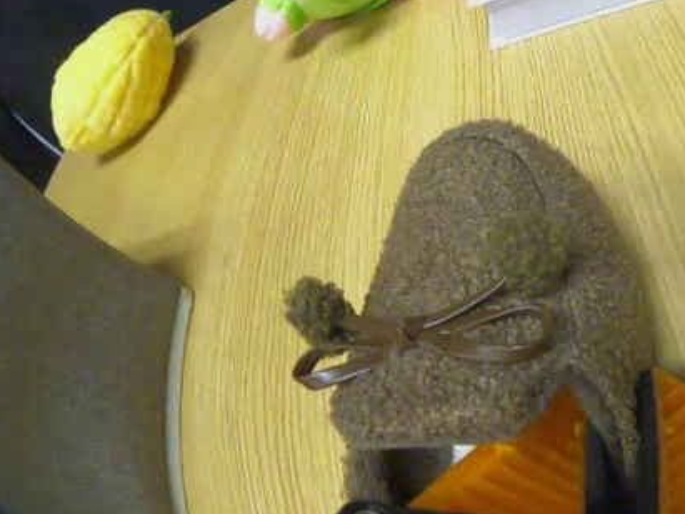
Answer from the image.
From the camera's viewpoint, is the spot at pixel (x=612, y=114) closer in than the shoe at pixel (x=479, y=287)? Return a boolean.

False

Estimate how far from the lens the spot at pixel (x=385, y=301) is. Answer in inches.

Roughly 6.2 in from the viewpoint.

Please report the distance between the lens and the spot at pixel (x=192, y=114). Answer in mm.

504 mm, roughly.

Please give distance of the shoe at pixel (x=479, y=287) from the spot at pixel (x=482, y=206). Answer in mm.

Looks like 30 mm.

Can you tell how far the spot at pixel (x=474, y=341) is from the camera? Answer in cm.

12.8 cm or so.

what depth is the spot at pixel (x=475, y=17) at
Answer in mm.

I'd estimate 314 mm.

